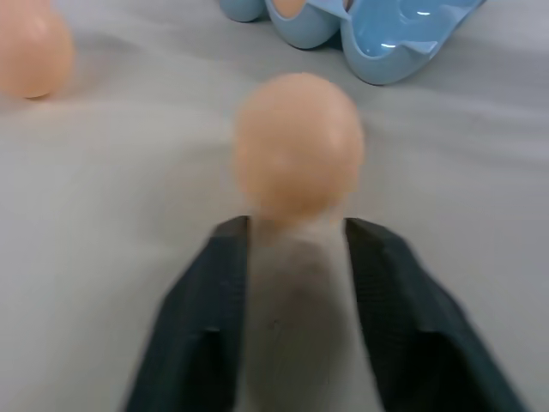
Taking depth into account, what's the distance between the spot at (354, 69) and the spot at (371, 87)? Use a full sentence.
In the real scene, the spot at (354, 69) and the spot at (371, 87) are separated by 0.6 in, point to point.
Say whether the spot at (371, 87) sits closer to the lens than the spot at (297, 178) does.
No
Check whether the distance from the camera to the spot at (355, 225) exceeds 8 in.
No
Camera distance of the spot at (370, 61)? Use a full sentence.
Measured from the camera, the spot at (370, 61) is 6.8 in away.
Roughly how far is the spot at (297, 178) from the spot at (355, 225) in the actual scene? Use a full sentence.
The spot at (355, 225) lies at a distance from the spot at (297, 178) of about 0.9 in.
